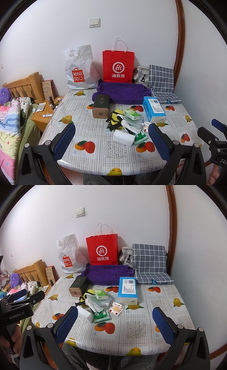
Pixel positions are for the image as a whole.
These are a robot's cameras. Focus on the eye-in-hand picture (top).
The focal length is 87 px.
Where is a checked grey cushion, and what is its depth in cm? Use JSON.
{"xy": [161, 81], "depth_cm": 60.4}
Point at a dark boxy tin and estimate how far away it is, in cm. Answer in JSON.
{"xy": [101, 106], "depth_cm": 40.9}
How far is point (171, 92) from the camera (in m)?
0.63
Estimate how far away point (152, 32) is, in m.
0.53
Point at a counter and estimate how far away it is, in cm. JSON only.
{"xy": [99, 150], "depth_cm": 29.0}
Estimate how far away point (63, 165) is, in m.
0.22
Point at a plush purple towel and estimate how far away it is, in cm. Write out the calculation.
Location: (122, 92)
Endpoints: (96, 90), (150, 95)
Apparent size = √((150 − 96)² + (95 − 90)²) = 54 px
Physical size ≈ 36.8 cm
Depth = focal length × physical size ÷ apparent size = 87 × 36.8 ÷ 54 = 59.3 cm
